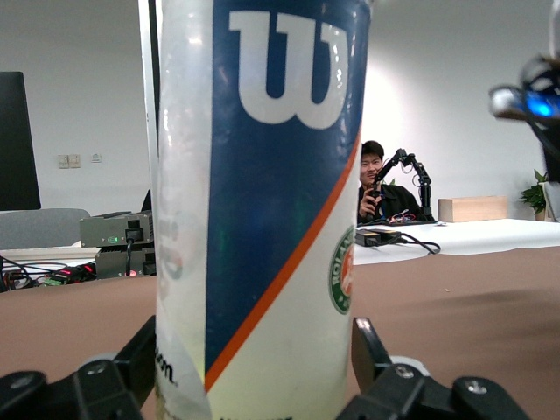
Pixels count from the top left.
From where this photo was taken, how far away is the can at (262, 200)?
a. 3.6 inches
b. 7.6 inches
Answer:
a. 3.6 inches
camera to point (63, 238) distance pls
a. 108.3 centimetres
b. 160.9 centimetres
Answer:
b. 160.9 centimetres
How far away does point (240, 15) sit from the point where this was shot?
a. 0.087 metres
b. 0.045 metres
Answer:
a. 0.087 metres
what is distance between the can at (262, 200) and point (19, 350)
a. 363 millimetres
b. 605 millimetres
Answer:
a. 363 millimetres
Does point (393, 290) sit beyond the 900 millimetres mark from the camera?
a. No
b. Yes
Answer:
a. No
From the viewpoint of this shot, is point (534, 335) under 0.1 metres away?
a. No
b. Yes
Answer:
a. No
